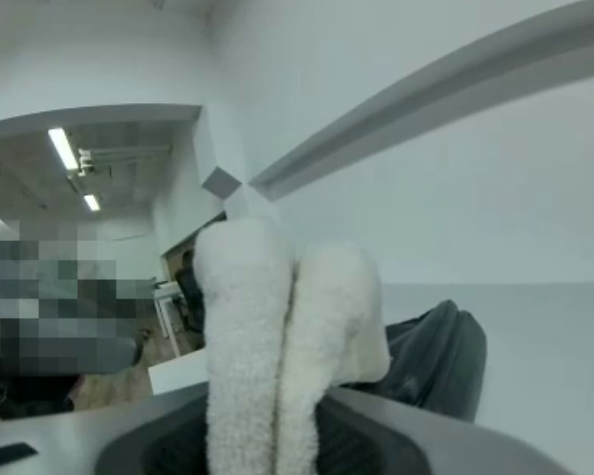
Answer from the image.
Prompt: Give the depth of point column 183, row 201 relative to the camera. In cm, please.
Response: The depth is 318.7 centimetres.

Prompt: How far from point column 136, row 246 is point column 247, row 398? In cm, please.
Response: Just about 576.1 centimetres.

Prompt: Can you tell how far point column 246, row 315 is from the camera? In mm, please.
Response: Point column 246, row 315 sits about 73 millimetres away.

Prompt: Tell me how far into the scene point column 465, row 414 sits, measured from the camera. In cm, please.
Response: The camera is 18.6 centimetres from point column 465, row 414.

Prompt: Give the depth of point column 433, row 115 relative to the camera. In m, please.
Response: Roughly 0.825 metres from the viewpoint.

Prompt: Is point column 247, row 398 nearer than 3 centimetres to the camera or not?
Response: No

